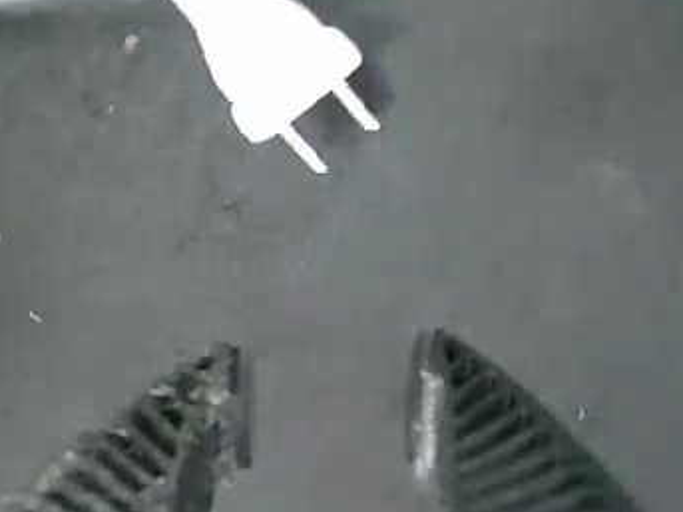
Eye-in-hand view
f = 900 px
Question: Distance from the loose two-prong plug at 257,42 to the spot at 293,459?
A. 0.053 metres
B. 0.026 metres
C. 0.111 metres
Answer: C

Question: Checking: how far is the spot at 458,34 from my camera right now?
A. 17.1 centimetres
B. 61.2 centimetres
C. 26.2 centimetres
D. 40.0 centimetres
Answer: A

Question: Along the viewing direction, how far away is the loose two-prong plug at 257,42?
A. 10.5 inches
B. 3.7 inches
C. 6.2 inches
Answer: C

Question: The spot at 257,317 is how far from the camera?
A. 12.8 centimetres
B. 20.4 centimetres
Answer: B

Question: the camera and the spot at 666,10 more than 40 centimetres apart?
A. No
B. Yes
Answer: A

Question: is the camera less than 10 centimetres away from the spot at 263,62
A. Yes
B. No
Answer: B

